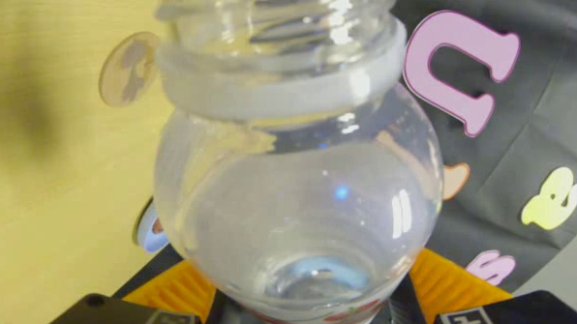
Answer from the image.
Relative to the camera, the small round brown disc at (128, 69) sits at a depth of 29.3 centimeters.
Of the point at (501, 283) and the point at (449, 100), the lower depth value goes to the point at (449, 100).
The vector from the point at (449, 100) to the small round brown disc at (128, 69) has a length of 74.0 centimeters.
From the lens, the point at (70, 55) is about 20.4 centimeters away.
